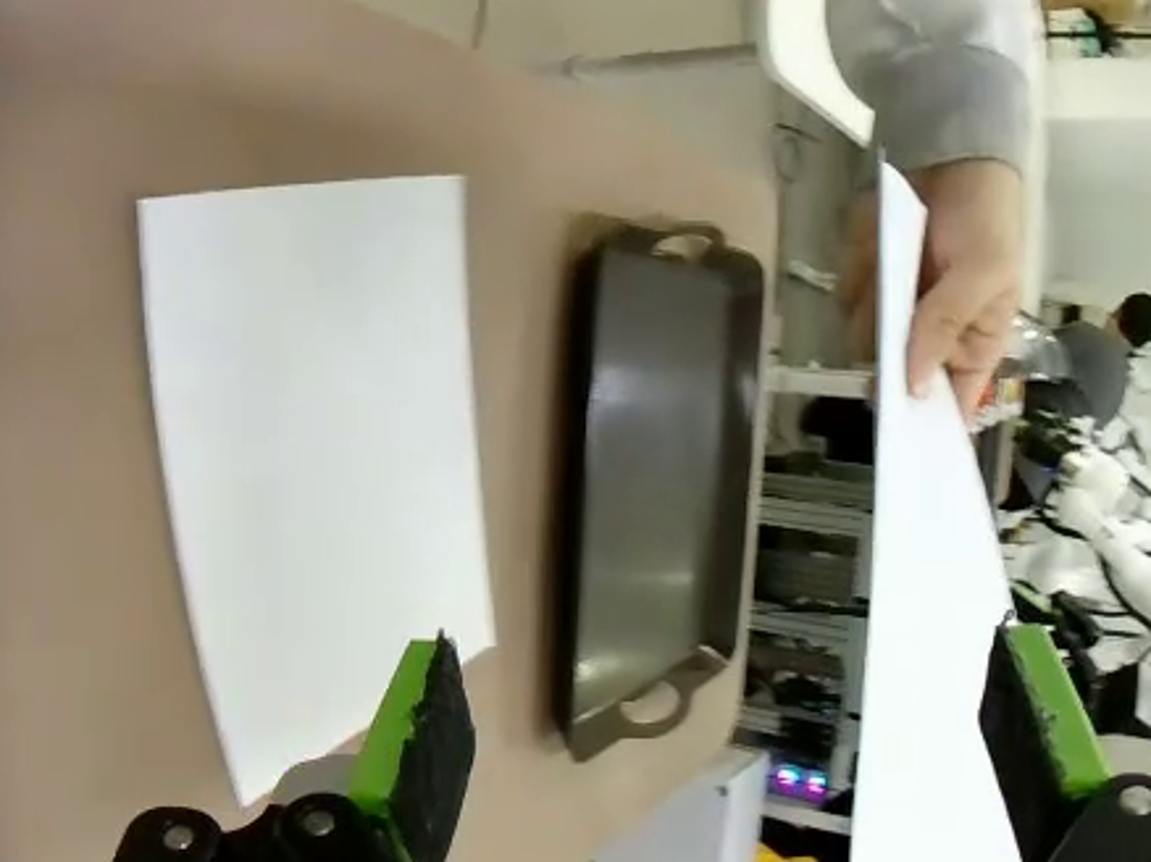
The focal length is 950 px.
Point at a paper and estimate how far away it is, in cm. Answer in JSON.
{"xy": [303, 306], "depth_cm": 43.1}
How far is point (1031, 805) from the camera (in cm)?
11.2
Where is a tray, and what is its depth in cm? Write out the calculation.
Pixel: (666, 300)
Opposite edges: (643, 738), (671, 229)
Apparent span = sqrt((671 - 643)^2 + (738 - 229)^2) = 510 px
Physical span ≈ 41.5 cm
Distance from the camera = focal length * physical span / apparent span = 950 * 41.5 / 510 = 77.3 cm
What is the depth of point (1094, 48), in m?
4.64
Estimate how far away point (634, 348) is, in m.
0.71
